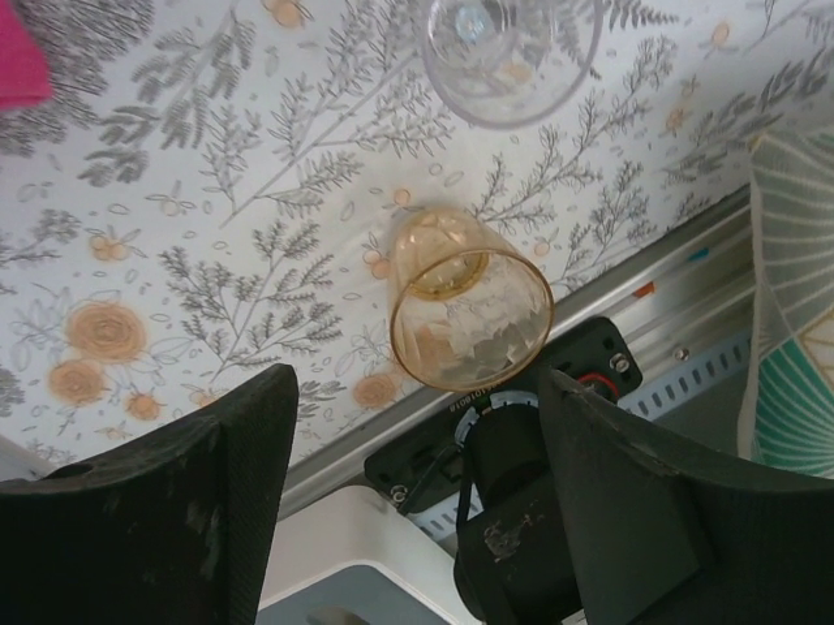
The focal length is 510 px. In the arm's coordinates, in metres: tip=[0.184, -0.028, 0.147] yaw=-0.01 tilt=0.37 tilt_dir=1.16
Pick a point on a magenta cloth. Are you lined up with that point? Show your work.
Magenta cloth: pixel (24, 72)
Where the gripper would land: (378, 213)
Error right in the image ≈ -0.137 m
Error up in the image ≈ 0.075 m
Image right, in the arm's axes = (cos(yaw), sin(yaw)) = (cos(-0.01), sin(-0.01)) = (1.000, -0.010)
Image up, in the arm's axes = (-sin(yaw), cos(yaw)) = (0.010, 1.000)
Move = error right × image right + error up × image up = -0.137 × (1.000, -0.010) + 0.075 × (0.010, 1.000) = (-0.136, 0.076) m
Goal = tip + move = (0.184, -0.028) + (-0.136, 0.076) = (0.048, 0.048) m
Length of the move = √((-0.136)² + 0.076²) = 0.156 m
Lined up (within 0.02 m)? 0.156 ≥ 0.02, so no
